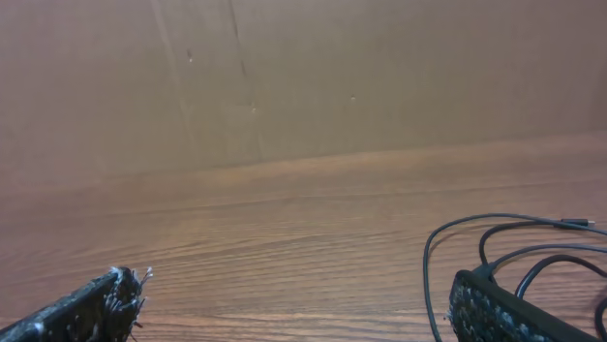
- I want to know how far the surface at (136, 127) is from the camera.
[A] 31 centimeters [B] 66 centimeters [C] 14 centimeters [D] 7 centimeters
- B
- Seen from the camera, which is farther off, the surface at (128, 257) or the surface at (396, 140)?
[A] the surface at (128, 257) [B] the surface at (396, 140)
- B
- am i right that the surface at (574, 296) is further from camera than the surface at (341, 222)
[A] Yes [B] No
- B
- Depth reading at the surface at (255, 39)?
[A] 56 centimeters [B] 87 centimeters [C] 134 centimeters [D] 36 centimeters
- A
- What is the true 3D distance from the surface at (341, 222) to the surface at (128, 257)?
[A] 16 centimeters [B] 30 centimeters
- B
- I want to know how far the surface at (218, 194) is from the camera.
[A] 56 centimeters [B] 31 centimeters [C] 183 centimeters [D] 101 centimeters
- A
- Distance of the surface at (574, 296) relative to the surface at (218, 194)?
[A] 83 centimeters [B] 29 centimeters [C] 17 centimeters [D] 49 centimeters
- D
